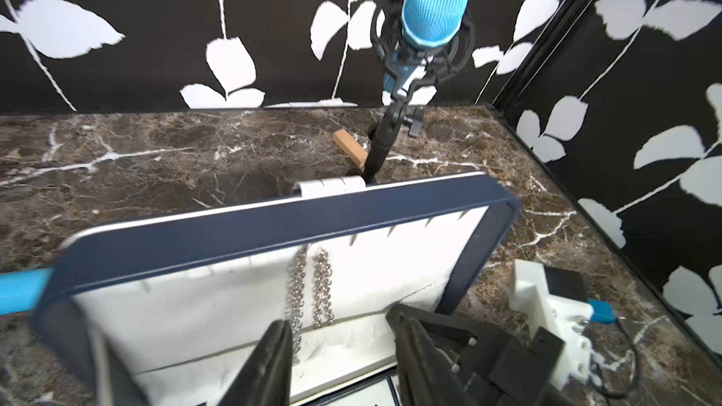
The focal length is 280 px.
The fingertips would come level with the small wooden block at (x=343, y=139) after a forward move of 39 centimeters.
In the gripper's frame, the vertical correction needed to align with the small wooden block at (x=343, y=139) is 8 centimeters down.
